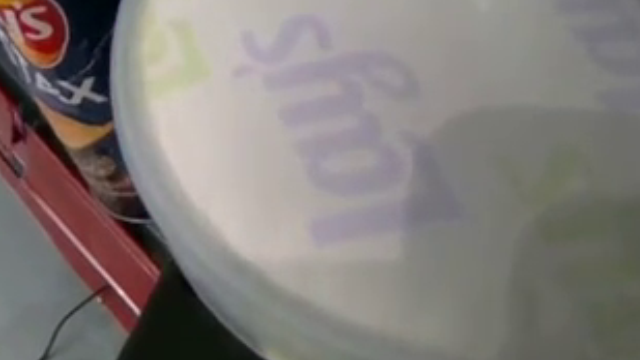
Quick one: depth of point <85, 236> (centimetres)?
It's 38.4 centimetres away.
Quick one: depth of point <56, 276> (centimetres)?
It's 126.1 centimetres away.
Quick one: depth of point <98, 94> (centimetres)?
It's 24.8 centimetres away.
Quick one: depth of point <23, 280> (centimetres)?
It's 126.5 centimetres away.
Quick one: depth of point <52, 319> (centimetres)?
It's 123.6 centimetres away.
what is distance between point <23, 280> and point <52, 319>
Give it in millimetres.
96 millimetres
